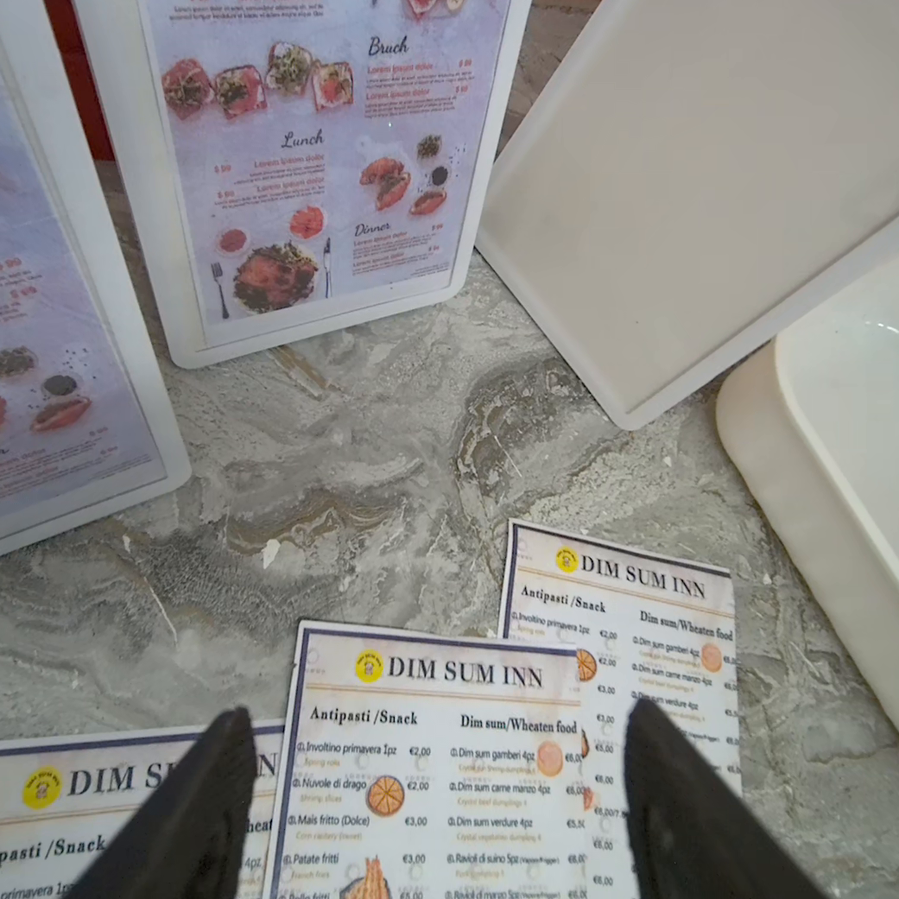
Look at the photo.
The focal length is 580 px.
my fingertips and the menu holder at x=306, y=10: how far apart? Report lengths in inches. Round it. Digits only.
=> 8
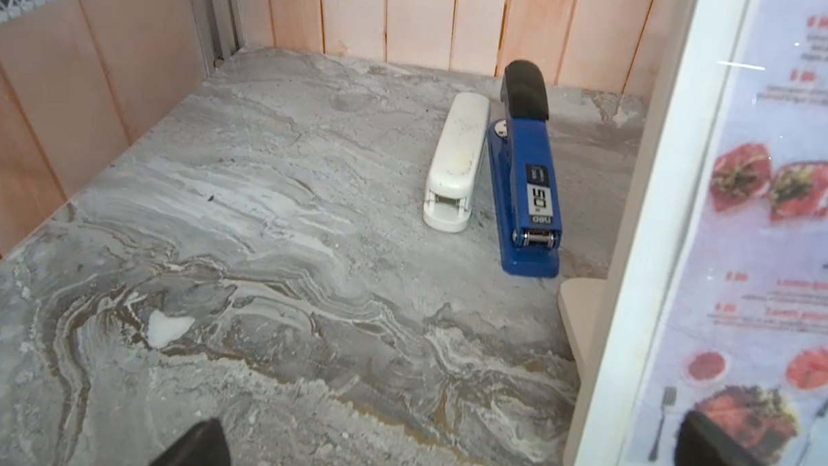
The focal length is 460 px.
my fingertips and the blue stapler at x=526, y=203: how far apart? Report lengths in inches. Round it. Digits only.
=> 7
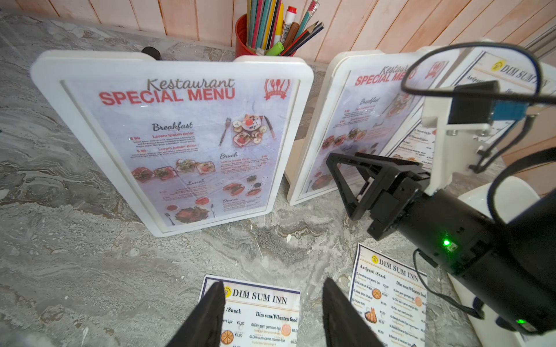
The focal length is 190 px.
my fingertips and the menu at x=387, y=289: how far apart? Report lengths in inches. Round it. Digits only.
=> 12
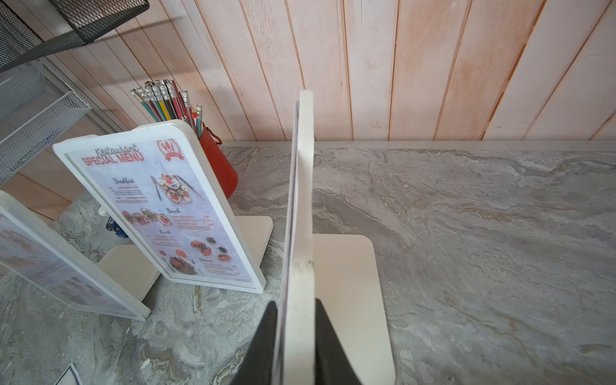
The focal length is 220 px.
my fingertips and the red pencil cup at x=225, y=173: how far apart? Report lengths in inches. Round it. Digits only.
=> 13
